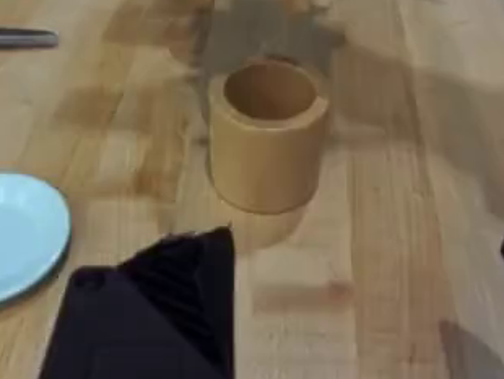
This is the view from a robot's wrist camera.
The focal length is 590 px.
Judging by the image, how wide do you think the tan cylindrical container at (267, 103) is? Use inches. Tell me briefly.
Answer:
It measures about 2.2 in.
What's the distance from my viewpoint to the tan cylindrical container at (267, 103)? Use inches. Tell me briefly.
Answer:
The depth is 12.1 in.
